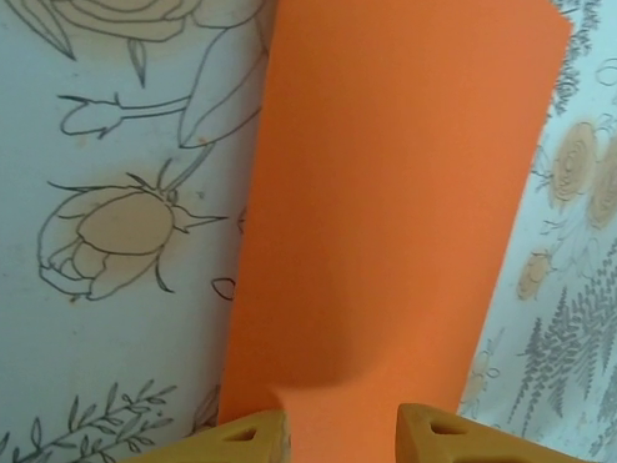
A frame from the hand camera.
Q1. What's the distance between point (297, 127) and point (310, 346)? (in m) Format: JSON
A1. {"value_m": 0.045}

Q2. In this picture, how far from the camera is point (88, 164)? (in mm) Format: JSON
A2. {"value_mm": 67}

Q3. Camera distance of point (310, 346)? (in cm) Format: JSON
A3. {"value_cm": 10.1}

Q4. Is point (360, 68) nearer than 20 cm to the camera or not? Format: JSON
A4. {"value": true}

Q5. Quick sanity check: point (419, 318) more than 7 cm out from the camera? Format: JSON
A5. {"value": true}

